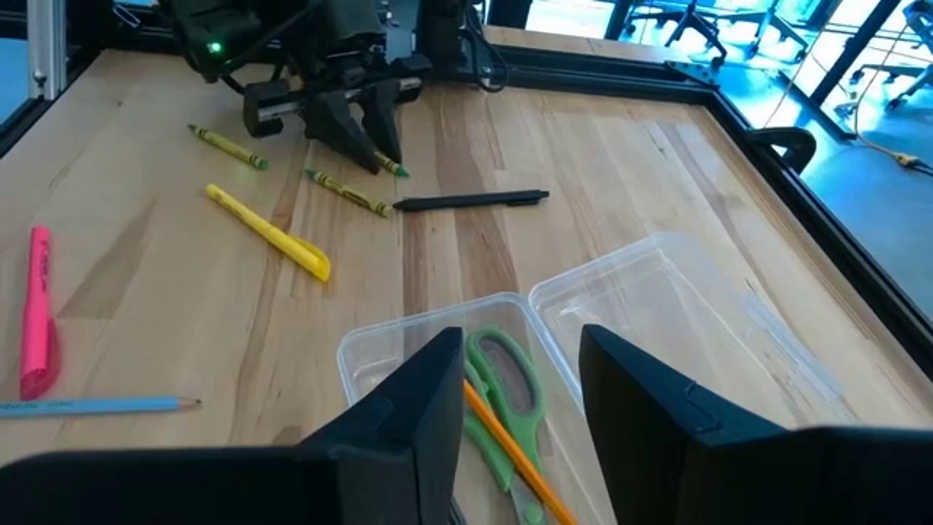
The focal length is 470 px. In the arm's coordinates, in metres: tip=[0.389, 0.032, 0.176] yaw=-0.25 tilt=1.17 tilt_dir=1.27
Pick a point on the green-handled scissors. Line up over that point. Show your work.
Green-handled scissors: pixel (497, 358)
Where the gripper would land: below the picture
Gap right in the picture ≈ 0.024 m
Gap up in the picture ≈ 0.121 m
Picture right, in the arm's axes = (cos(yaw), sin(yaw)) = (cos(-0.25), sin(-0.25)) = (0.969, -0.247)
Picture up, in the arm's axes = (-sin(yaw), cos(yaw)) = (0.247, 0.969)
Move = gap right × picture right + gap up × picture up = 0.024 × (0.969, -0.247) + 0.121 × (0.247, 0.969) = (0.053, 0.111) m
New position = tip + move = (0.389, 0.032) + (0.053, 0.111) = (0.442, 0.143) m
Length of the move = √(0.053² + 0.111²) = 0.123 m
Lined up already (within 0.02 m)? 0.123 ≥ 0.02, so no
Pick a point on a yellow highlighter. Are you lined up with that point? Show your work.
Yellow highlighter: pixel (309, 257)
Where the gripper would land: below the picture
Gap right in the picture ≈ -0.114 m
Gap up in the picture ≈ 0.187 m
Picture right, in the arm's axes = (cos(yaw), sin(yaw)) = (cos(-0.25), sin(-0.25)) = (0.969, -0.247)
Picture up, in the arm's axes = (-sin(yaw), cos(yaw)) = (0.247, 0.969)
Move = gap right × picture right + gap up × picture up = -0.114 × (0.969, -0.247) + 0.187 × (0.247, 0.969) = (-0.064, 0.209) m
New position = tip + move = (0.389, 0.032) + (-0.064, 0.209) = (0.325, 0.241) m
Length of the move = √((-0.064)² + 0.209²) = 0.219 m
Lined up (within 0.02 m)? 0.219 ≥ 0.02, so no
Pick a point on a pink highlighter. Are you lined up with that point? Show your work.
Pink highlighter: pixel (40, 359)
Where the gripper would land: below the picture
Gap right in the picture ≈ -0.238 m
Gap up in the picture ≈ 0.087 m
Picture right, in the arm's axes = (cos(yaw), sin(yaw)) = (cos(-0.25), sin(-0.25)) = (0.969, -0.247)
Picture up, in the arm's axes = (-sin(yaw), cos(yaw)) = (0.247, 0.969)
Move = gap right × picture right + gap up × picture up = -0.238 × (0.969, -0.247) + 0.087 × (0.247, 0.969) = (-0.209, 0.143) m
New position = tip + move = (0.389, 0.032) + (-0.209, 0.143) = (0.180, 0.175) m
Length of the move = √((-0.209)² + 0.143²) = 0.253 m
Lined up (within 0.02 m)? 0.253 ≥ 0.02, so no
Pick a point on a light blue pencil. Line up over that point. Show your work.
Light blue pencil: pixel (121, 406)
Where the gripper would land: below the picture
Gap right in the picture ≈ -0.189 m
Gap up in the picture ≈ 0.067 m
Picture right, in the arm's axes = (cos(yaw), sin(yaw)) = (cos(-0.25), sin(-0.25)) = (0.969, -0.247)
Picture up, in the arm's axes = (-sin(yaw), cos(yaw)) = (0.247, 0.969)
Move = gap right × picture right + gap up × picture up = -0.189 × (0.969, -0.247) + 0.067 × (0.247, 0.969) = (-0.167, 0.112) m
New position = tip + move = (0.389, 0.032) + (-0.167, 0.112) = (0.222, 0.144) m
Length of the move = √((-0.167)² + 0.112²) = 0.201 m
Lined up already (within 0.02 m)? 0.201 ≥ 0.02, so no
